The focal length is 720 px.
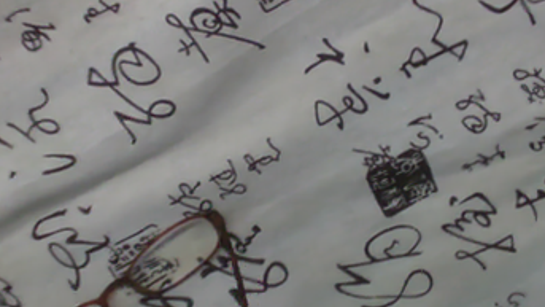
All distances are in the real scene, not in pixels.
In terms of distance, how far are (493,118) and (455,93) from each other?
2.4 cm

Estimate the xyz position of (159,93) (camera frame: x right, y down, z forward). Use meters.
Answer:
(-0.053, -0.028, 0.334)

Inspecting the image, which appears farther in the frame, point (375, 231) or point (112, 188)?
point (375, 231)

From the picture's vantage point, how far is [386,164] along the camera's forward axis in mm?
362

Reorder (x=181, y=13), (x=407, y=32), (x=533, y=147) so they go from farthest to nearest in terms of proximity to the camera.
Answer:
(x=533, y=147) → (x=407, y=32) → (x=181, y=13)

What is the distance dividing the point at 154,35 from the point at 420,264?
18.0 cm

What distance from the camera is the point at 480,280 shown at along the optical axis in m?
0.388

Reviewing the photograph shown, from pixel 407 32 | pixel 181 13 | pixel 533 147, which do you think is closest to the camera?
pixel 181 13

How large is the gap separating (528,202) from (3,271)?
268mm

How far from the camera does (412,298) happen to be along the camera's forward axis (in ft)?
1.259

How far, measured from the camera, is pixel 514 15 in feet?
1.179

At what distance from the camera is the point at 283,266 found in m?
0.367

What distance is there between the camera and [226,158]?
348mm

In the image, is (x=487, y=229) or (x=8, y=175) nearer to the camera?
(x=8, y=175)

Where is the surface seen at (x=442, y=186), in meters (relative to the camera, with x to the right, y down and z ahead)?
(0.086, 0.017, 0.373)

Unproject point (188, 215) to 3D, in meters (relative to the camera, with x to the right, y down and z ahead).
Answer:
(-0.041, 0.031, 0.352)

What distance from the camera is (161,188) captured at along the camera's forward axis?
13.62 inches

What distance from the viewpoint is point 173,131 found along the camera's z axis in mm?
339

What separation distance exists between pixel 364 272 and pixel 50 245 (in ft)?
0.524

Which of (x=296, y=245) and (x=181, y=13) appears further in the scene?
(x=296, y=245)

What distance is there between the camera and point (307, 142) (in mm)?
353

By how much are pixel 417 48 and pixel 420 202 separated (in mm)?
79

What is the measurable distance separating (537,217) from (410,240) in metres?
0.068
